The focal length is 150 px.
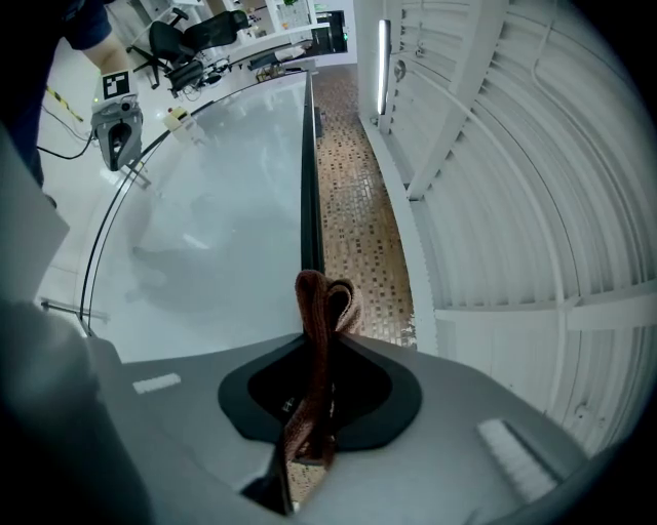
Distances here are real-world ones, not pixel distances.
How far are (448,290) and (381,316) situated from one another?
0.783 meters

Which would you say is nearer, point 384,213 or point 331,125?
point 384,213

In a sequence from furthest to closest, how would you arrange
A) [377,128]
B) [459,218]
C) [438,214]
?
1. [377,128]
2. [438,214]
3. [459,218]

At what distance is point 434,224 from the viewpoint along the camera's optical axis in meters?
1.498

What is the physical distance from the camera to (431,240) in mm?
1513

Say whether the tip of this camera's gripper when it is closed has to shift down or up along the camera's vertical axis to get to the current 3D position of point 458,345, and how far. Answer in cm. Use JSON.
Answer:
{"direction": "down", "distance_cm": 80.6}

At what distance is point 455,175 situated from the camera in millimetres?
1033

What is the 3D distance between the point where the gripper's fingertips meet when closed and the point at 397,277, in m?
1.564

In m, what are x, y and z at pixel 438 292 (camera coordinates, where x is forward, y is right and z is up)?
(1.384, 1.189, -0.329)

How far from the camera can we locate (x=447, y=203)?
1.240m

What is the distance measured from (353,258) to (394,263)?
42.9 cm

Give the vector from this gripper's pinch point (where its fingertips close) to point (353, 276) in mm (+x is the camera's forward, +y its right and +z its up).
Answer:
(1432, 297, -99)

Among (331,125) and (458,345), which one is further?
(331,125)

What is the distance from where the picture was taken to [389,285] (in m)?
1.474

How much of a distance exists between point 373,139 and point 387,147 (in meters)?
0.239

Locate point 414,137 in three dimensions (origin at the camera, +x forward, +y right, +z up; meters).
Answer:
(1.438, 1.094, 1.517)

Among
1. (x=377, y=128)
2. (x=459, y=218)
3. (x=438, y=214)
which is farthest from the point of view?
(x=377, y=128)

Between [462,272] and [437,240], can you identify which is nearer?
[462,272]

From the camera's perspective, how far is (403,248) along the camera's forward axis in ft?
4.972

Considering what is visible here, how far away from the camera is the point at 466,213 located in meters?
1.017

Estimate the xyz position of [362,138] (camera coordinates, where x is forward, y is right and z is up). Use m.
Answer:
(1.899, 0.561, 1.814)

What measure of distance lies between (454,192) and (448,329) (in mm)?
1361

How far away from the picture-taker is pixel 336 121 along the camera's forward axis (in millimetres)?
2082

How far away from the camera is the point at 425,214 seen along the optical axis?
158.2cm

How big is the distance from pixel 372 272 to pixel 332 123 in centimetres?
251.9

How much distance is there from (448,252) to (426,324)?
77.0 cm
